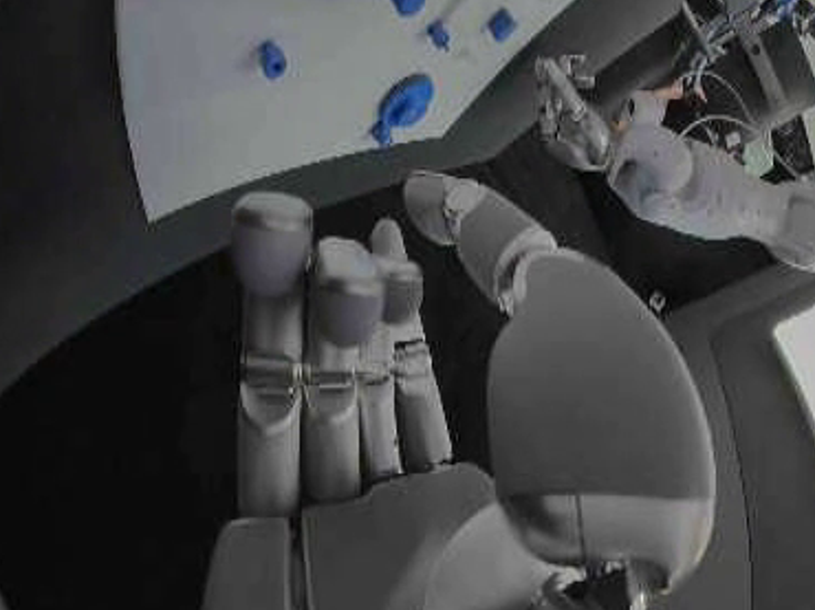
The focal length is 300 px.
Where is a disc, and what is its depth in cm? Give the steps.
Location: (399, 106)
Opposite edges: (373, 137), (430, 80)
Span in pixels = sqrt((430 - 373)**2 + (137 - 80)**2) = 81 px
Actual span ~ 7.4 cm
Depth = focal length * actual span / span in pixels = 300 * 7.4 / 81 = 27.4 cm
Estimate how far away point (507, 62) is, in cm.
32.8
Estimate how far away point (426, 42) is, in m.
0.212
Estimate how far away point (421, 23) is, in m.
0.188
